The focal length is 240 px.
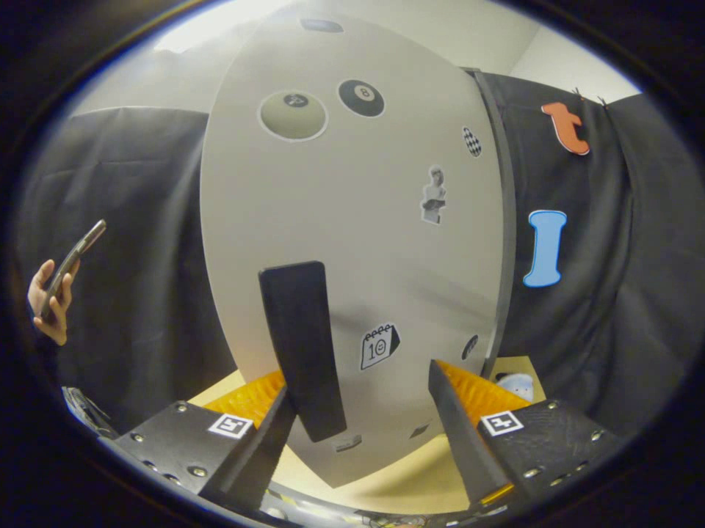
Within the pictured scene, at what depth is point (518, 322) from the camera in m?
0.66

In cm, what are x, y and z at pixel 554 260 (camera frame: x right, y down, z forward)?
(61.8, -2.1, 55.2)

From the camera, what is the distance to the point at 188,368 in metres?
0.74

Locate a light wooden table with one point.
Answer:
(410, 477)

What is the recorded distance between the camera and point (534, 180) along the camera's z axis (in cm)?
52.4

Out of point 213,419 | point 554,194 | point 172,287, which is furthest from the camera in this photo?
point 172,287

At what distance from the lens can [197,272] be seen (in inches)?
30.53

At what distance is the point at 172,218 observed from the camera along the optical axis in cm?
65.5

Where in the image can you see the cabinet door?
(352, 213)

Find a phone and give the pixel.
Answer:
(72, 260)

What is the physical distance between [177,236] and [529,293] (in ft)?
3.98

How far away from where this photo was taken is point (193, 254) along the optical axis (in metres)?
0.75

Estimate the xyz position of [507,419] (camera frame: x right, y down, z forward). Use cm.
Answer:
(5.7, 6.7, 5.7)

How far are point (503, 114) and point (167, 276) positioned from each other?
1.28 m

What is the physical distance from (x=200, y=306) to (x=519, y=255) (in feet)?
3.74

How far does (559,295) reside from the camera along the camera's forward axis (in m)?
0.56

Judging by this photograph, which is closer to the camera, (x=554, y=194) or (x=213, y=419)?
(x=213, y=419)

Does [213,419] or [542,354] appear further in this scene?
[542,354]

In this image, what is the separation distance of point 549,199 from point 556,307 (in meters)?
0.41

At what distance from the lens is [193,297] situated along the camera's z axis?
0.77 m
